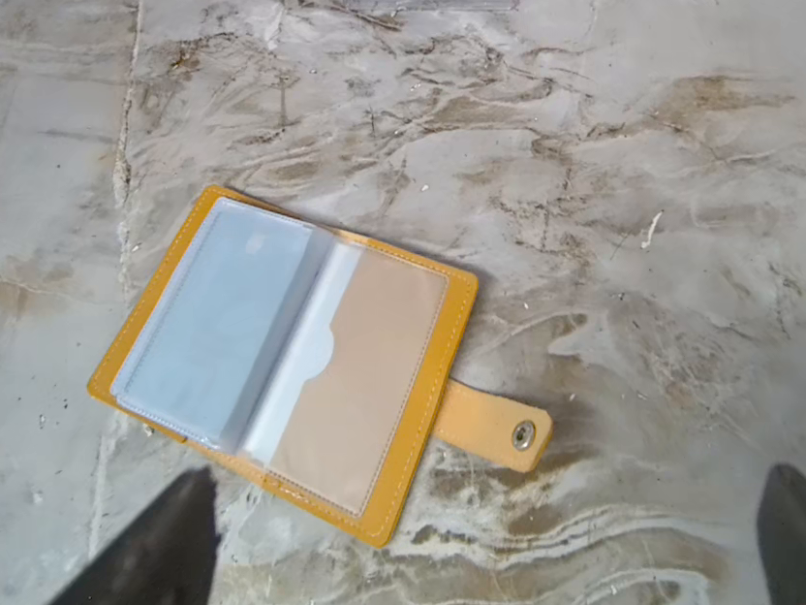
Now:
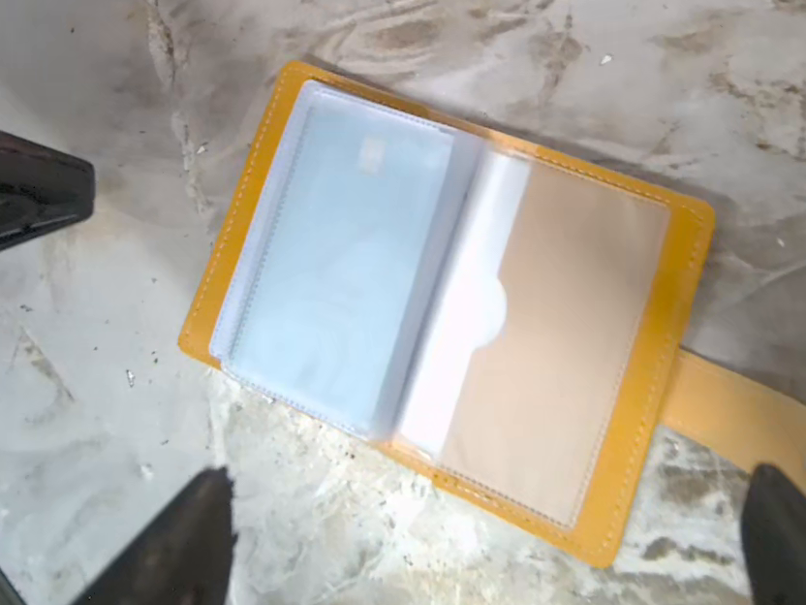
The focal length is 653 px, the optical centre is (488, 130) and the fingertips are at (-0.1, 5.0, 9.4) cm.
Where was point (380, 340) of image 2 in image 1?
[238, 374]
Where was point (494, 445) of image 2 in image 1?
[311, 454]
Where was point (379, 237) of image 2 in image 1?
[250, 300]
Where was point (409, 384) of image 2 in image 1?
[256, 410]
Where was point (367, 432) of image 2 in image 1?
[217, 442]
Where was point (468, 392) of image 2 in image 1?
[297, 413]
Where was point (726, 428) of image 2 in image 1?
[478, 435]
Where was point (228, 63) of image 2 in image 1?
[167, 189]
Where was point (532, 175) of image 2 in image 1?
[362, 257]
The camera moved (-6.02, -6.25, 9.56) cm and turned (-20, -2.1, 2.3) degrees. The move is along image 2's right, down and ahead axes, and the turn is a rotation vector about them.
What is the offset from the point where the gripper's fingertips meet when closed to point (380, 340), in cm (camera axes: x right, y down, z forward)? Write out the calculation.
Same point in image 1: (238, 374)
Lens distortion: small
With the camera's turn undone = (238, 374) rotated by (20, 2.1, -2.3) degrees = (285, 143)
Parallax in y = 143 − 340 = -197 px
Pixels from centre = 143 − 130 = 13 px
Depth = (focal length × move down − pixels from centre × move ahead) / parallax = (653 × (-6.25) − 13 × 9.56) / (-197) = (-4081.25 − 124.28) / (-197) = -4205.53 / (-197) = 21.3 cm
Right of the camera ≈ -3.5 cm
Down from the camera ≈ 6.4 cm
From the fingertips = (right, down, depth) − fingertips = (-3.5, 6.4, 21.3) − (-0.1, 5.0, 9.4) = (-3.4, 1.4, 11.9) cm
Would closing now pinch that exact spot? no
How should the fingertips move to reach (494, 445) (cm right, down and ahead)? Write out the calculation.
Same point in image 1: (311, 454)
Lens distortion: small
With the camera's turn undone = (311, 454) rotated by (20, 2.1, -2.3) degrees = (360, 207)
Parallax in y = 207 − 445 = -238 px
Pixels from centre = 207 − 130 = 77 px
Depth = (focal length × move down − pixels from centre × move ahead) / parallax = (653 × (-6.25) − 77 × 9.56) / (-238) = (-4081.25 − 736.12) / (-238) = -4817.37 / (-238) = 20.2 cm
Right of the camera ≈ 0.2 cm
Down from the camera ≈ 9.2 cm
From the fingertips = (right, down, depth) − fingertips = (0.2, 9.2, 20.2) − (-0.1, 5.0, 9.4) = (0.3, 4.2, 10.8) cm
Would closing now pinch that exact spot? no
